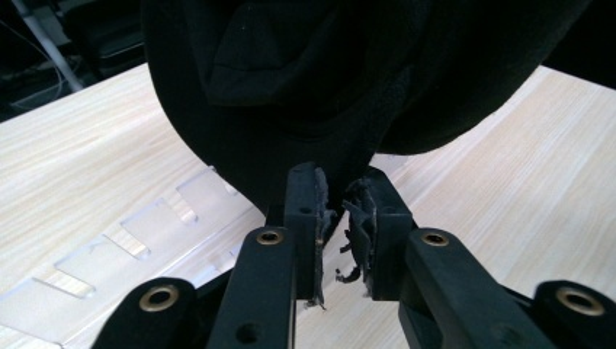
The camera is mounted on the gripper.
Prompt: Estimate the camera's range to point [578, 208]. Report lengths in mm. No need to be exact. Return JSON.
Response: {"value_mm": 265}

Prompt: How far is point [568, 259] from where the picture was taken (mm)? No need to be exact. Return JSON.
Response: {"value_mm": 236}

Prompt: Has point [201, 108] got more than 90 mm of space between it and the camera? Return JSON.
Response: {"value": true}

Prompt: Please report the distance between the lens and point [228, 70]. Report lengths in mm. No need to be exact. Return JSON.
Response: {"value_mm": 146}

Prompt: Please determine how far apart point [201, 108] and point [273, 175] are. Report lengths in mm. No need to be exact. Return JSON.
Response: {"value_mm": 63}

